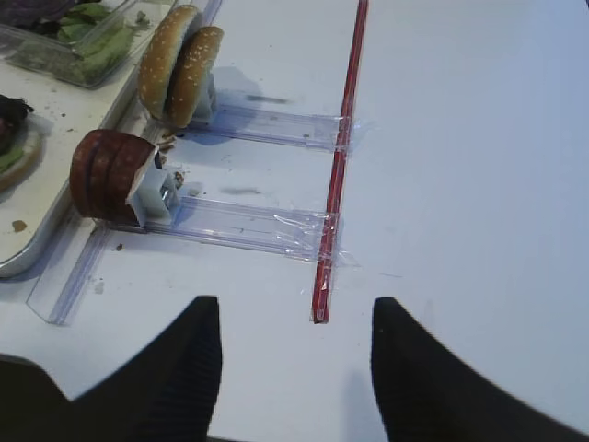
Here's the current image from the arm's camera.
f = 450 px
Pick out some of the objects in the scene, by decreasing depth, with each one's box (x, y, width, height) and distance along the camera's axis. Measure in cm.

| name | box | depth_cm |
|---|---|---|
| clear plastic rail | [188, 105, 154, 47] | 40.1 |
| clear plastic container | [0, 0, 178, 88] | 40.1 |
| sesame burger bun | [0, 126, 42, 66] | 36.4 |
| green lettuce | [0, 144, 24, 29] | 34.9 |
| white tray | [0, 53, 140, 225] | 34.0 |
| clear plastic rail | [28, 196, 310, 129] | 33.8 |
| sesame burger bun | [166, 26, 58, 102] | 32.7 |
| sesame burger bun | [137, 6, 65, 114] | 32.5 |
| red strip | [312, 0, 56, 323] | 30.3 |

